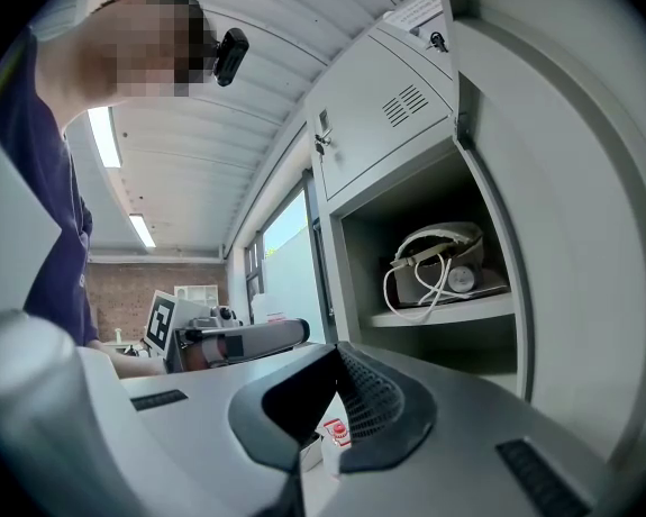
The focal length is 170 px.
(1) How far away from the viewer does the surface at (270, 110) sit? In mm, please.
Solution: Roughly 1268 mm.
(2) closer one? the surface at (229, 171) / the surface at (358, 209)
Solution: The surface at (358, 209).
(3) At what distance from the camera does the surface at (339, 159) appear? In mm, please.
Solution: Roughly 303 mm.
(4) The surface at (373, 107) to the surface at (229, 171), how far? In mm, please.
Solution: Roughly 2270 mm.
(5) What depth does the camera see the surface at (254, 353) at? In mm, please.
Solution: Roughly 135 mm.
